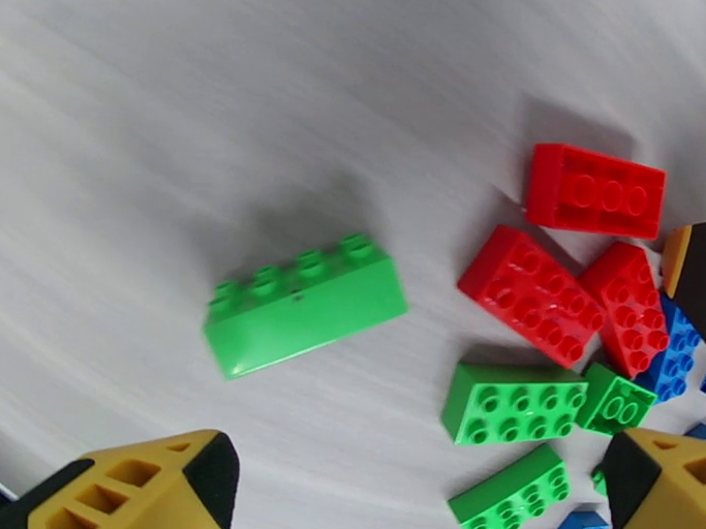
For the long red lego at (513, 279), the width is 3.1 cm.
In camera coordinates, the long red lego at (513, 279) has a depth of 16.1 cm.
